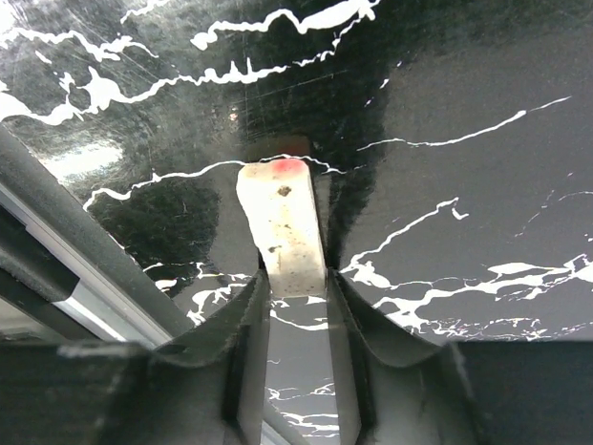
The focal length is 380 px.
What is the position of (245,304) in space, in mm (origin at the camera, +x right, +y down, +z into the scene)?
(-14, 23, 104)

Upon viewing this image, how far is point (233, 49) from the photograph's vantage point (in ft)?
0.292

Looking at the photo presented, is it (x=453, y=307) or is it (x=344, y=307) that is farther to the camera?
(x=453, y=307)

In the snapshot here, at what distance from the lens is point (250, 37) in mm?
87

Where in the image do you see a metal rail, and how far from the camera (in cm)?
[80, 300], 17.2 cm

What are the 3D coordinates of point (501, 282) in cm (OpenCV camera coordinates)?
(8.3, 2.4, 14.8)

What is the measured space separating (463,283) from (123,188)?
0.132 meters

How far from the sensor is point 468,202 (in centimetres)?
12.0

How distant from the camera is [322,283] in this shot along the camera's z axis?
0.139 meters

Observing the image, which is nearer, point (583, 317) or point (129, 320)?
point (583, 317)

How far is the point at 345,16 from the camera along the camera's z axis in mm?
83

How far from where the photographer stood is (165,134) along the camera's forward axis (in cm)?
10.6

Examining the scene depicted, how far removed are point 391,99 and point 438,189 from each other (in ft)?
0.116

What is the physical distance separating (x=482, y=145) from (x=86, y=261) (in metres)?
0.166

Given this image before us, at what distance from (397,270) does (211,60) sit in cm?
10.0

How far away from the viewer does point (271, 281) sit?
137 mm

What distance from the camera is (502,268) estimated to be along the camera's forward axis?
14.2 cm

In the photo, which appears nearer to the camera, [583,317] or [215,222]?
[215,222]
